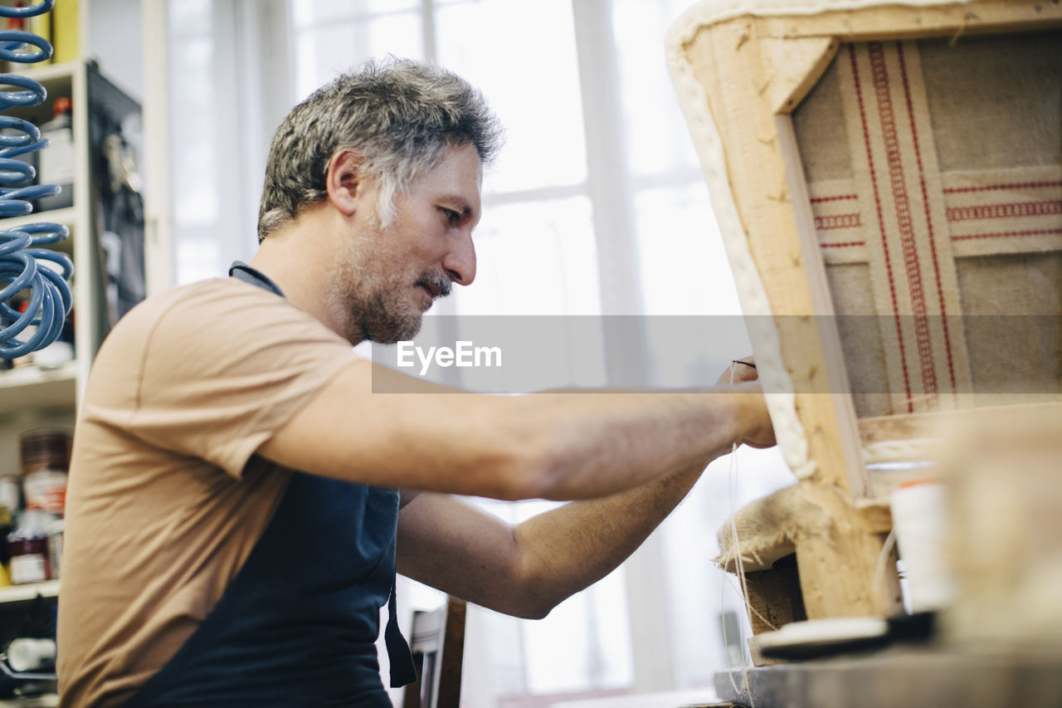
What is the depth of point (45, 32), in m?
2.473
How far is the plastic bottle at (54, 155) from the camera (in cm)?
236.7
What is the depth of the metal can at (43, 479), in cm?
225.4
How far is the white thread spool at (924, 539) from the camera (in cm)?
62.1
